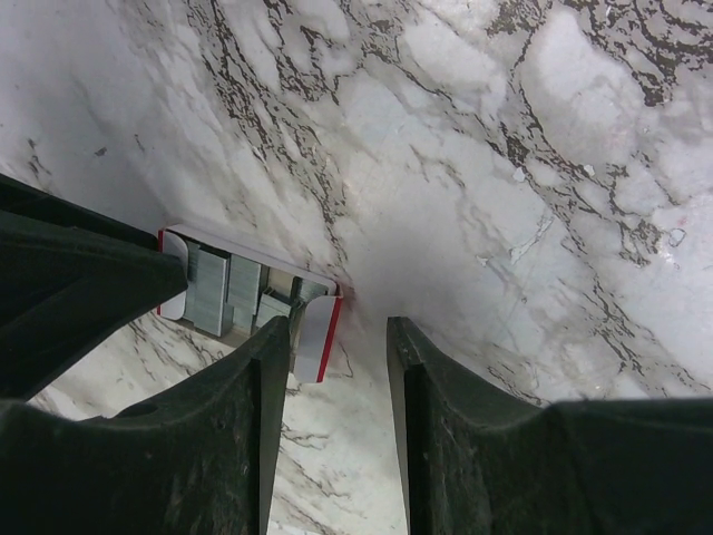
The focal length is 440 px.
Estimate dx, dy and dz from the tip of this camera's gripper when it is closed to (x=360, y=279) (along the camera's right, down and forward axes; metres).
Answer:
(0.007, -0.015, 0.001)

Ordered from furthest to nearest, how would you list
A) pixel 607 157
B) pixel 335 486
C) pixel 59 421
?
pixel 335 486 → pixel 607 157 → pixel 59 421

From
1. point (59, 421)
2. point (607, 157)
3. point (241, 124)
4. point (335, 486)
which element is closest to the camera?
point (59, 421)

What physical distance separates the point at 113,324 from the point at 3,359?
1.17 inches

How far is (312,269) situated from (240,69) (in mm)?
68

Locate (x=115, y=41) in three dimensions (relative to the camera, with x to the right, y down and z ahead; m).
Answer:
(-0.082, -0.077, 0.147)

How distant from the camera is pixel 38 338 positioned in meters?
0.13

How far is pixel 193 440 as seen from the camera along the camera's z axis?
58 mm

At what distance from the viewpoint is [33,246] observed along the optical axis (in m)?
0.11

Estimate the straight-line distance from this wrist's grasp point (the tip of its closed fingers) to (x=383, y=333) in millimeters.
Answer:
18

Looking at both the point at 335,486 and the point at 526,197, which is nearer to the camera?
the point at 526,197

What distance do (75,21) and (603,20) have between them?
16.4 cm

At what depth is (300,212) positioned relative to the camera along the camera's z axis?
148 mm

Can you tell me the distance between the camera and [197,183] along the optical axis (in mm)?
157

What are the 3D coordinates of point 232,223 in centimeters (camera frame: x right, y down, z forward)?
(-4.6, -1.7, 15.9)

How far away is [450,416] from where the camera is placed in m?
0.07

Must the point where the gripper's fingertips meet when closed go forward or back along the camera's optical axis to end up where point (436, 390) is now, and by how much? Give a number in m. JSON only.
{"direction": "back", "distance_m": 0.066}

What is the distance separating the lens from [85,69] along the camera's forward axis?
15.4cm

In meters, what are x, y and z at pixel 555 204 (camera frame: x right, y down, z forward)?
(0.055, -0.018, 0.122)

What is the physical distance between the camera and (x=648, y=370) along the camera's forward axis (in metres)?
0.13

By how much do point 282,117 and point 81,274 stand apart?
7.6 centimetres

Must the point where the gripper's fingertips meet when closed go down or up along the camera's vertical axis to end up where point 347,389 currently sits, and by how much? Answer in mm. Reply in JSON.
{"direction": "down", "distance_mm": 28}

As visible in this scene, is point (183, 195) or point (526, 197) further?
point (183, 195)

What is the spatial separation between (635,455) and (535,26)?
109 mm

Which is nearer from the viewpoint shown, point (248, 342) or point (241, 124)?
point (248, 342)

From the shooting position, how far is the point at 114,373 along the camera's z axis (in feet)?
0.70

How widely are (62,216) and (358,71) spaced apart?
10.6cm
